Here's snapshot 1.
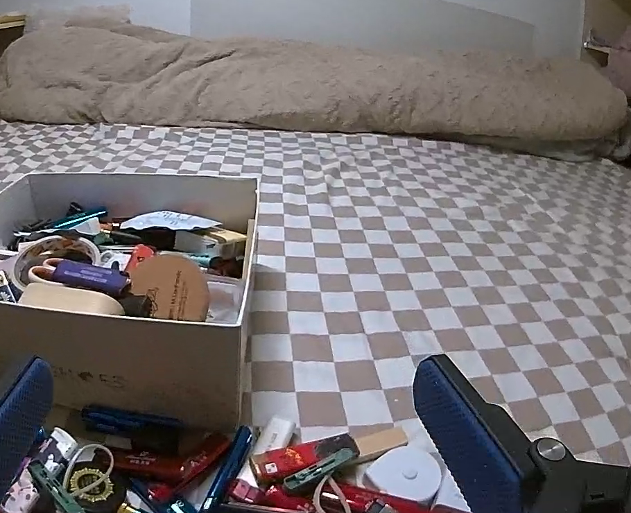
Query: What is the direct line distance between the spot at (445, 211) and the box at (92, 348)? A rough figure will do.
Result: My estimate is 606 millimeters.
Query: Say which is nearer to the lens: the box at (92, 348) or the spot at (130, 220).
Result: The closer one is the box at (92, 348).
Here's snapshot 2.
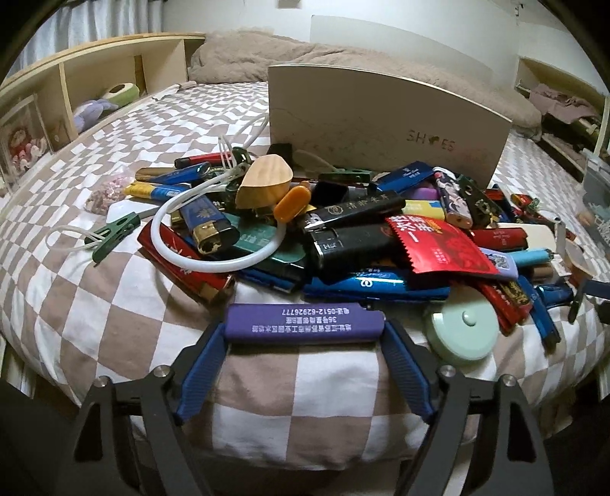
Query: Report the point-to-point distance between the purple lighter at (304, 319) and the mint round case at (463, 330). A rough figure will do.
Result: About 87 millimeters.
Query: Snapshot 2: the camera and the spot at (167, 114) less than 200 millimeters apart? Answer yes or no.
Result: No
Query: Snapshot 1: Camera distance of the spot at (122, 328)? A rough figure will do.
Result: 258 millimeters or so.
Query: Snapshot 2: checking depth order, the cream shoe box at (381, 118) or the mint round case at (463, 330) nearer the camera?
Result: The mint round case is in front.
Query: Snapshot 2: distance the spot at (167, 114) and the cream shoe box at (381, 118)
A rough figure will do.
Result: ~530 millimeters
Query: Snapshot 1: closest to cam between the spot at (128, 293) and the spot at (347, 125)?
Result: the spot at (128, 293)
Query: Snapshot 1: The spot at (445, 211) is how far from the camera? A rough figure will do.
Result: It's 716 millimeters away.
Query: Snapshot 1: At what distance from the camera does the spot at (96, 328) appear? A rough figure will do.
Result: 257 millimeters.
